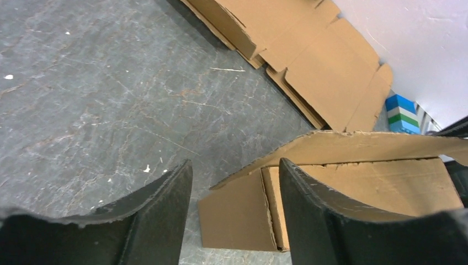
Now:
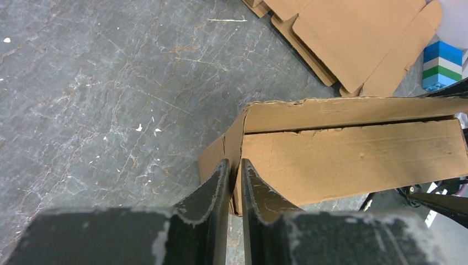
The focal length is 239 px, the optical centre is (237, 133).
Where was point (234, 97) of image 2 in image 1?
[239, 139]
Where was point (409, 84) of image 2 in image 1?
[380, 128]
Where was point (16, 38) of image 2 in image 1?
[19, 76]
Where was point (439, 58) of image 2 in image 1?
[399, 108]
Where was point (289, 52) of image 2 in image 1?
[282, 99]
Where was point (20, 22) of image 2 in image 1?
[26, 60]
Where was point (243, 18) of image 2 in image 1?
[241, 68]
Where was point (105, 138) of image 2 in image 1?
[109, 181]
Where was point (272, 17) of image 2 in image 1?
[267, 69]
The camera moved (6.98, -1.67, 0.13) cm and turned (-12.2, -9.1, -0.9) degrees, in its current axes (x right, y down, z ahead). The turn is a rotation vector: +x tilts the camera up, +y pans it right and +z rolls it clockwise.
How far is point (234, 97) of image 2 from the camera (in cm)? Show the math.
In image 1: (239, 139)
Lens distortion: small
Without the rotation = (239, 139) rotated by (12.2, 9.1, 0.9) degrees = (278, 88)
Parallax in x = 278 - 234 = 44 px
Pixels from centre = 278 - 237 = 41 px
Depth = (focal length * move right - pixels from centre * move ahead) / parallax = (239 * 6.98 - 41 * 0.13) / 44 = (1668.22 - 5.33) / 44 = 1662.89 / 44 = 37.8 cm
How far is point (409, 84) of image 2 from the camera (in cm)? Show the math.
In image 1: (380, 128)
Lens distortion: small
Without the rotation = (380, 128) rotated by (12.2, 9.1, 0.9) degrees = (443, 75)
Parallax in x = 443 - 409 = 34 px
Pixels from centre = 443 - 237 = 206 px
Depth = (focal length * move right - pixels from centre * move ahead) / parallax = (239 * 6.98 - 206 * 0.13) / 34 = (1668.22 - 26.78) / 34 = 1641.44 / 34 = 48.3 cm
